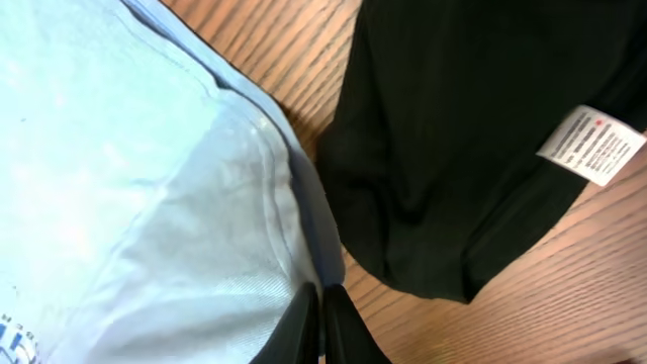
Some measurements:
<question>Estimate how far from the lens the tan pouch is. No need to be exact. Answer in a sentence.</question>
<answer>I'd need a view that shows the tan pouch, and this one doesn't.</answer>
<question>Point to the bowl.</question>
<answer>No bowl in view, so I can't say.</answer>
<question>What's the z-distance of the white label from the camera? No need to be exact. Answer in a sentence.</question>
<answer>Measured from the camera, the white label is 142 mm away.</answer>
